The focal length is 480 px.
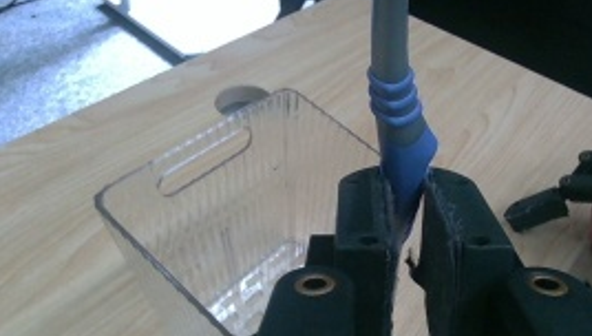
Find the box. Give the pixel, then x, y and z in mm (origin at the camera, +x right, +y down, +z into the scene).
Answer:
[222, 206], at (-38, 21, 258)

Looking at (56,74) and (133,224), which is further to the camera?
(56,74)

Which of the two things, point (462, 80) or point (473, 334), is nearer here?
point (473, 334)

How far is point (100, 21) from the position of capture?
170.0cm

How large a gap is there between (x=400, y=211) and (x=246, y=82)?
0.364 meters

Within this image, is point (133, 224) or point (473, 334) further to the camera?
point (133, 224)

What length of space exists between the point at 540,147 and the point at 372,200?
1.203 ft

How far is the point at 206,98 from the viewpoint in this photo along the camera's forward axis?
1.442 ft

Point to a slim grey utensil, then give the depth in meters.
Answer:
(392,29), 0.087 meters

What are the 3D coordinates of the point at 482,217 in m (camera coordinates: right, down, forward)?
(0.033, 0.009, 0.082)

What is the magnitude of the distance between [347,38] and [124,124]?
0.246 meters

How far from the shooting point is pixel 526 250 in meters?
0.318

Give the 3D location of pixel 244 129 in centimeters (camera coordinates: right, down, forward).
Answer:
(-2.5, -1.9, 24.3)

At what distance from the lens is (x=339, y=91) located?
1.477 feet

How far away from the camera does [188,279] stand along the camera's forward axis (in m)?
0.264

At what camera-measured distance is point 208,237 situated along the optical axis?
262 mm

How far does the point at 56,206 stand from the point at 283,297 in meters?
0.322

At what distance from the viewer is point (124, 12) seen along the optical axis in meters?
1.687

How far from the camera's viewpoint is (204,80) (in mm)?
460
